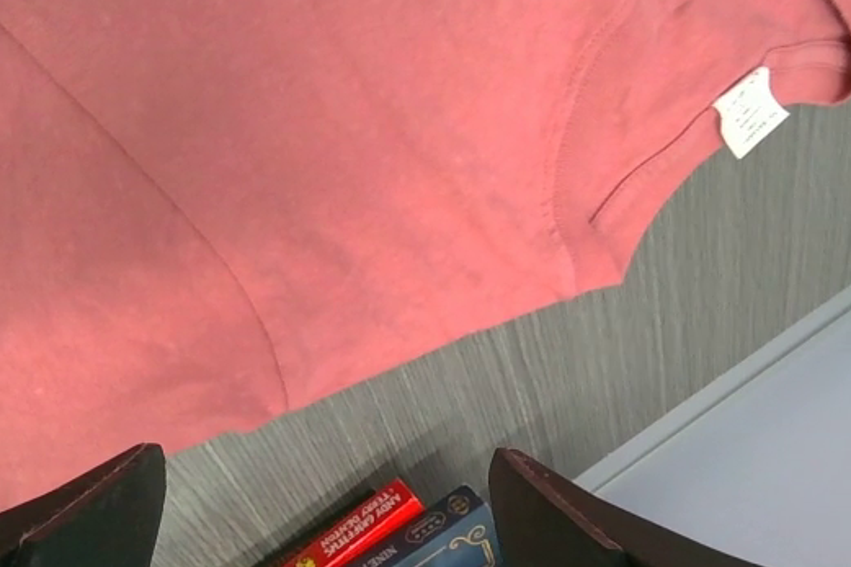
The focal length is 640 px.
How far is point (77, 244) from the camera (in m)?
0.195
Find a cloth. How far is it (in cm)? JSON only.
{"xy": [121, 218], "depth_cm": 19.7}
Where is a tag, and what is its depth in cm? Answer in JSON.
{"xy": [748, 110], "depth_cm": 27.2}
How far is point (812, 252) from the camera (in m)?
0.364
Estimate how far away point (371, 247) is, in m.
0.237
